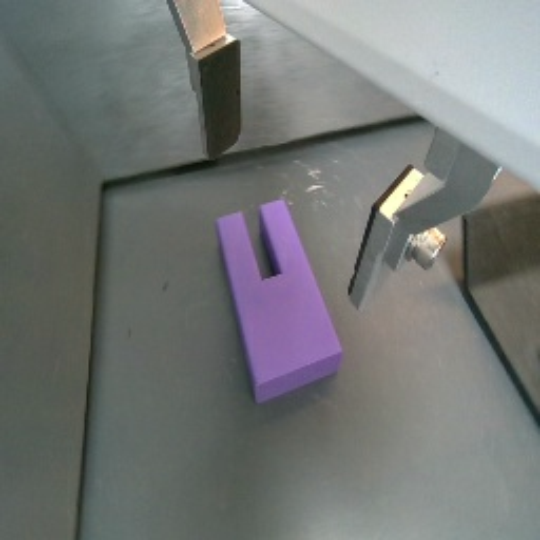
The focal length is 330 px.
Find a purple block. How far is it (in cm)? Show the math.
Pixel: (290, 336)
Endpoints: (236, 311), (317, 287)
Span in the image = √((317 − 236)² + (311 − 287)²) = 84 px
Actual span ≈ 5.2 cm
Distance from the camera = focal length × actual span ÷ span in the image = 330 × 5.2 ÷ 84 = 20.4 cm
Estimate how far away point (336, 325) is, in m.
0.218
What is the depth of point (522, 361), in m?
0.196
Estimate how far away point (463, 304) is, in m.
0.224
